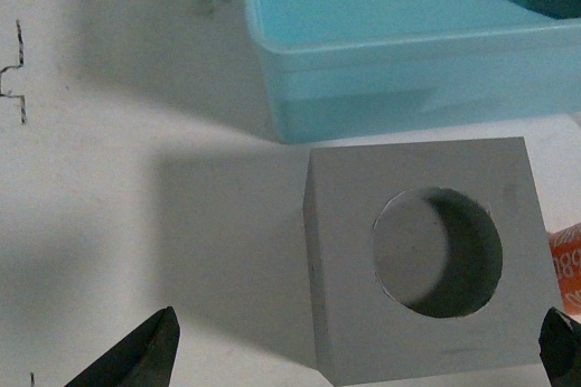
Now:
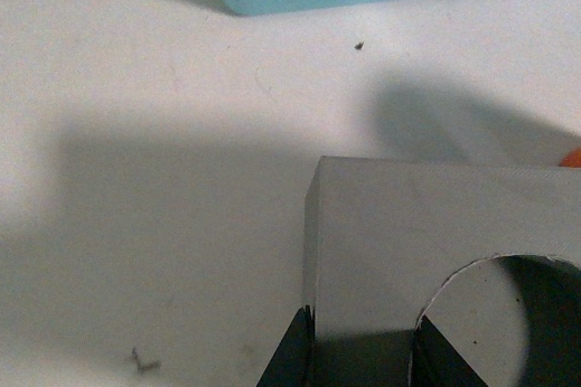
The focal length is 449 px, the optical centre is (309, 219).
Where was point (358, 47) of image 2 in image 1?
hidden
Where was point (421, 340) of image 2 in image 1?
on the gripper
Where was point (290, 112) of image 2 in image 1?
hidden
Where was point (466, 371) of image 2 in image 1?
on the gripper
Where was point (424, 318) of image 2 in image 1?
on the gripper
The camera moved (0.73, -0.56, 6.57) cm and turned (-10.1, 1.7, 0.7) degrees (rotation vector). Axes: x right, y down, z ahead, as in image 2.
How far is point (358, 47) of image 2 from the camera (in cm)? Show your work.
Same point in image 1: hidden, so can't triangulate
Depth ≈ 19.6 cm
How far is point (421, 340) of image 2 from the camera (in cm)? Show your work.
Same point in image 1: it moves with the camera, so can't triangulate
Depth ≈ 8.8 cm
